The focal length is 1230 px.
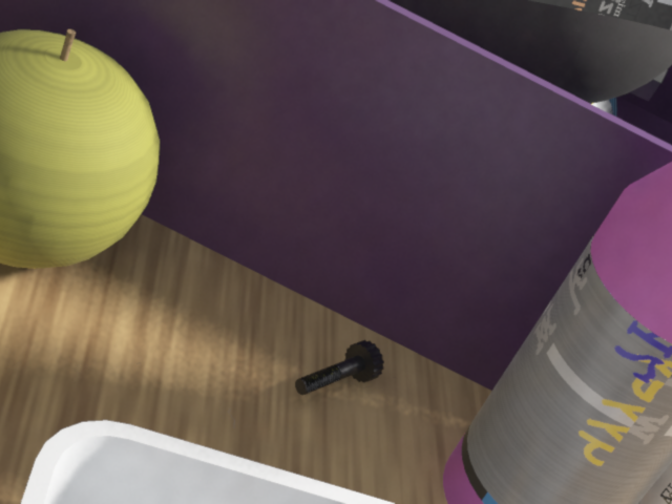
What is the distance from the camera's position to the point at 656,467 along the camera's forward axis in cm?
37.3

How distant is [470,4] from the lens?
44.4 centimetres

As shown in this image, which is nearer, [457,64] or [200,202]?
[457,64]

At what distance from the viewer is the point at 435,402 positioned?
0.45 m

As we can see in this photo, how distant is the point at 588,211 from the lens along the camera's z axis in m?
0.41

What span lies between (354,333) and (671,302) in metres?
0.15

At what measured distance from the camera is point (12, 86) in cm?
37.5

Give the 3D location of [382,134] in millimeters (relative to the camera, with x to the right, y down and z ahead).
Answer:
(16, -40, 419)

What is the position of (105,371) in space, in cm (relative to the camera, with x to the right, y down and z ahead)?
(-7.4, 3.8, 39.8)

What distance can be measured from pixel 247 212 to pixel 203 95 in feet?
0.15

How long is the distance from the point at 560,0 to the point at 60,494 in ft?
1.03

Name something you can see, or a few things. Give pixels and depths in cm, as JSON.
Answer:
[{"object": "bottle", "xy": [656, 315], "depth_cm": 33.7}, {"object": "bolt", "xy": [354, 364], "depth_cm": 43.0}, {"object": "bowl", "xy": [561, 42], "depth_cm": 44.5}]

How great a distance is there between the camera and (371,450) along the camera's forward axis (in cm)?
41.5

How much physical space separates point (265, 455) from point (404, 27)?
0.474 feet

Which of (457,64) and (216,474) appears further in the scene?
(457,64)

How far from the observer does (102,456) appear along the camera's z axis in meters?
0.33

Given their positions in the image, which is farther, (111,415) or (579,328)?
(111,415)

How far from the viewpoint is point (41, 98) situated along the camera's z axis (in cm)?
37.5
